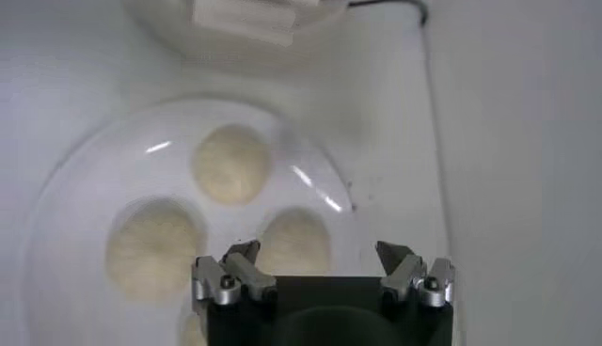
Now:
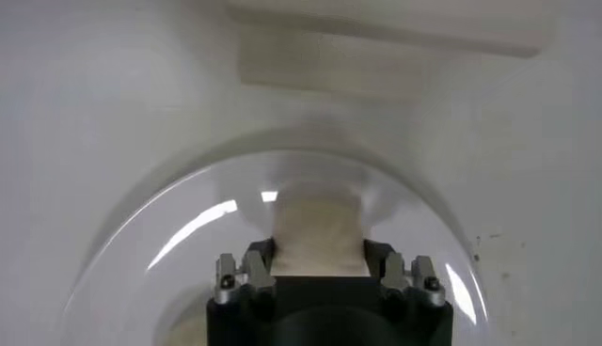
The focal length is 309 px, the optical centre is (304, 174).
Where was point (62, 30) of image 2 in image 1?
out of view
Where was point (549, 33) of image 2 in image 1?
[412, 30]
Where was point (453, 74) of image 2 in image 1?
[349, 49]
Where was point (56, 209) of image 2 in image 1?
[44, 115]
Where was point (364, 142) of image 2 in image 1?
[286, 87]
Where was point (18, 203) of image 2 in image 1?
[11, 108]
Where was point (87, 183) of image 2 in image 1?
[72, 99]
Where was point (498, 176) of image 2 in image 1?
[378, 118]
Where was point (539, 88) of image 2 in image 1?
[406, 64]
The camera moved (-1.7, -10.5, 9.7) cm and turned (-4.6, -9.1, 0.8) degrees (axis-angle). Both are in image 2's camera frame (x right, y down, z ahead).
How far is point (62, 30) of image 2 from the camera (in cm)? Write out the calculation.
Same point in image 1: out of view, so can't triangulate
Depth by eye ≈ 24.2 cm
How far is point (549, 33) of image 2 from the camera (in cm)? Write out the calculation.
Same point in image 1: (412, 30)
Lens distortion: small
Without the rotation = (412, 30) rotated by (4.6, 9.1, -0.8) degrees = (475, -16)
Parallax in x = 475 − 549 = -74 px
Pixels from centre = 475 − 304 = 171 px
Depth = (focal length × move right − pixels from centre × move ahead) ÷ parallax = (309 × (-1.7) − 171 × 9.7) ÷ (-74) = (-525.3 − 1658.7) ÷ (-74) = -2184 ÷ (-74) = 29.5 cm
